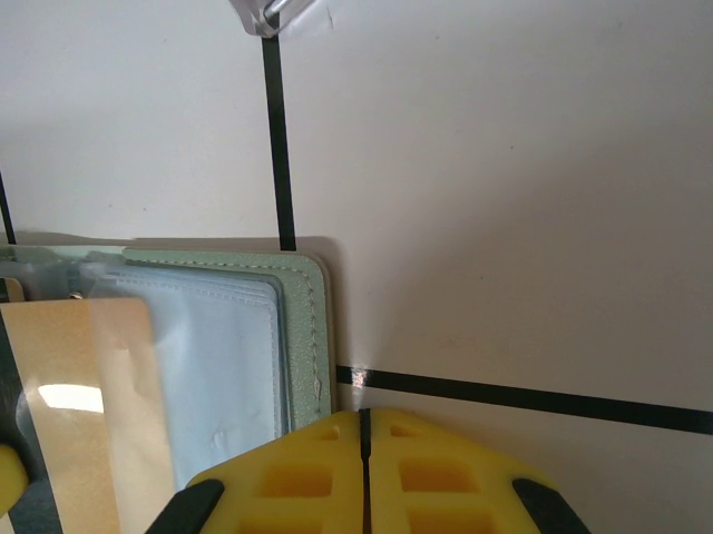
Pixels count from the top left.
> Give me the depth of the spot at (x=383, y=65). Answer in a sentence.
That's 8 cm.
> How much farther away does the spot at (x=94, y=246) sit than the spot at (x=460, y=62)? Tell me briefly.
Around 5 cm, I think.
> Estimate the real-world distance between the spot at (x=406, y=329) and the spot at (x=599, y=358). Answer in a sentence.
They're about 3 cm apart.
> For this image, determine the depth of the spot at (x=406, y=329). Answer in a sentence.
That's 9 cm.
> depth from camera for the spot at (x=599, y=358)
Tell me briefly.
Close to 7 cm.
> For this image, determine the depth of the spot at (x=381, y=330). Tell me briefly.
Around 9 cm.
> Estimate depth: the spot at (x=157, y=98). Answer in a sentence.
Its depth is about 10 cm.
